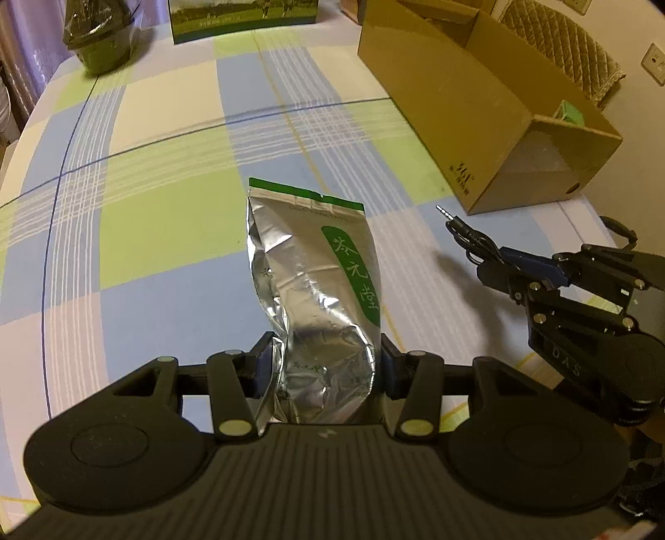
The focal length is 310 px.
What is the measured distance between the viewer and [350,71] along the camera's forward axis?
390 millimetres

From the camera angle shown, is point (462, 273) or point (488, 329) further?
point (462, 273)

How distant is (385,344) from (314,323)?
32 mm

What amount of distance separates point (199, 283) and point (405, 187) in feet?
0.683

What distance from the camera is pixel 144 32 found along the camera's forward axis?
43.1 cm

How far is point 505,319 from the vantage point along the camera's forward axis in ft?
0.780

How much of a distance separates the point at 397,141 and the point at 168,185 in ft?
0.812

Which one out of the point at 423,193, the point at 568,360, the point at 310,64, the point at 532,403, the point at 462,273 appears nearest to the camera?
the point at 532,403

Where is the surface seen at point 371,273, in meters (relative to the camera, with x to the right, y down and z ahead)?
(0.022, 0.004, 0.150)

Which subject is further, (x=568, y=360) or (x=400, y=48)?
(x=400, y=48)

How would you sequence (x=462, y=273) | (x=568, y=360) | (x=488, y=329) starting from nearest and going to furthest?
1. (x=568, y=360)
2. (x=488, y=329)
3. (x=462, y=273)

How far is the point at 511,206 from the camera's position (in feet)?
0.963

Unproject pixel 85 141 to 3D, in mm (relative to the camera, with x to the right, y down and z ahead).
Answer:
(-305, -155, 281)

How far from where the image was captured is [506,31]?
0.321 m

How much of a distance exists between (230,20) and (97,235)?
44.1 centimetres

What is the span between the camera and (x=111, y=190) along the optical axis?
0.837 feet

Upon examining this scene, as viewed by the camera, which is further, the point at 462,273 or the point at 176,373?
the point at 462,273

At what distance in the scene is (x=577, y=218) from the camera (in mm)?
315

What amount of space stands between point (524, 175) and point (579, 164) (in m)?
0.097

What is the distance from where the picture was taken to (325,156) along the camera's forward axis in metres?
0.300

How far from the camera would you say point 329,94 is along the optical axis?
0.355 meters

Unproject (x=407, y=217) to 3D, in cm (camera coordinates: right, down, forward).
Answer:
(7.3, -4.3, 27.5)

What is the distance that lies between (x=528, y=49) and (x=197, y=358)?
55.4 centimetres
